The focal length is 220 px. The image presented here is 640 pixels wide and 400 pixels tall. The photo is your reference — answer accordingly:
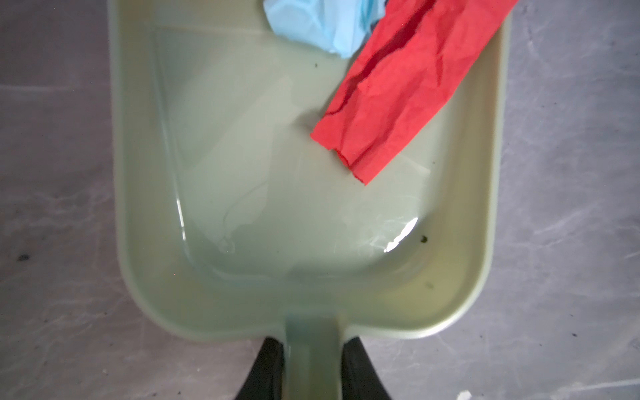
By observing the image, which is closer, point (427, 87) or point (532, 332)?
point (427, 87)

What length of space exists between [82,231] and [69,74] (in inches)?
2.19

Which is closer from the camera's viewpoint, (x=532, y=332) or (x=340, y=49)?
(x=340, y=49)

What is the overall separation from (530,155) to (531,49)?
0.134 feet

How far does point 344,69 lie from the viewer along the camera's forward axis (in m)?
0.086

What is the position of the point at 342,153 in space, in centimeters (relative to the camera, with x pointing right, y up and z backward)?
(1.1, 1.4, -8.2)

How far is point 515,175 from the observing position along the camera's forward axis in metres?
0.102

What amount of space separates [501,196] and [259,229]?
111 mm

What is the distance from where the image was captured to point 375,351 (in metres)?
0.113

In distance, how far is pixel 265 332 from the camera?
0.252 ft

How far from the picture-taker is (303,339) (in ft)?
0.251

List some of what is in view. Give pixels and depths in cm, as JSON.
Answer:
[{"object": "light blue wad", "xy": [318, 24], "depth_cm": 7.7}, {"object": "flat red strip", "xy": [398, 97], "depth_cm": 8.2}, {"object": "dustpan", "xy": [259, 156], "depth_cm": 8.9}]

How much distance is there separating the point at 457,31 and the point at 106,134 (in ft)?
0.431

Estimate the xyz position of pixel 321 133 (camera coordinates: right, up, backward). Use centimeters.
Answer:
(0.3, 2.2, -8.3)

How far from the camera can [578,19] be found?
9.2cm

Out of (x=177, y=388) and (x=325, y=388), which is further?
(x=177, y=388)

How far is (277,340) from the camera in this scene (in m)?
0.076

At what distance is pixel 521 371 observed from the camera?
0.123 metres
